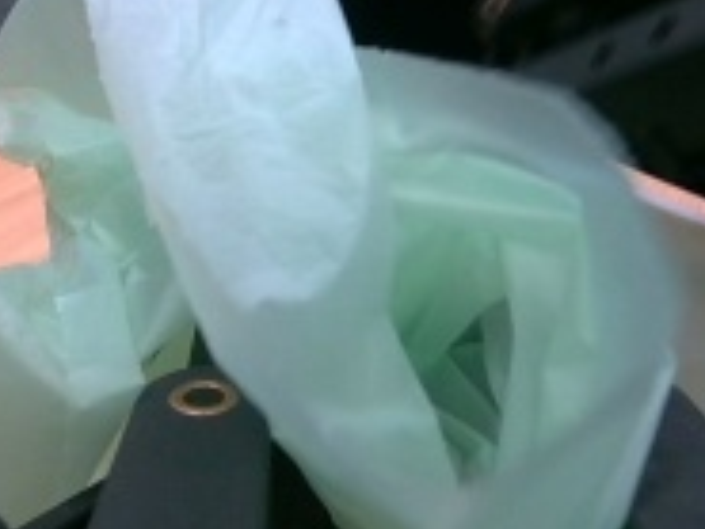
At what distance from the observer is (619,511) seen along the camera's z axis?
0.068m

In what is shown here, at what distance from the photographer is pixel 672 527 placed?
2.54 inches

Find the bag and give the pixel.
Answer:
(348, 222)

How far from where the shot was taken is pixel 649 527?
6.5 centimetres

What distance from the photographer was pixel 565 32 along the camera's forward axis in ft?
0.528

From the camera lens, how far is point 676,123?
145 mm

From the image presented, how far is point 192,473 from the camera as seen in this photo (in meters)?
0.068

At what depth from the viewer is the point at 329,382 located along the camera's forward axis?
0.079 meters

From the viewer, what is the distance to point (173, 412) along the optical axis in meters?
0.076

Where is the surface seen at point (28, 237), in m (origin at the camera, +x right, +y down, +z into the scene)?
(-0.157, -0.013, 0.392)
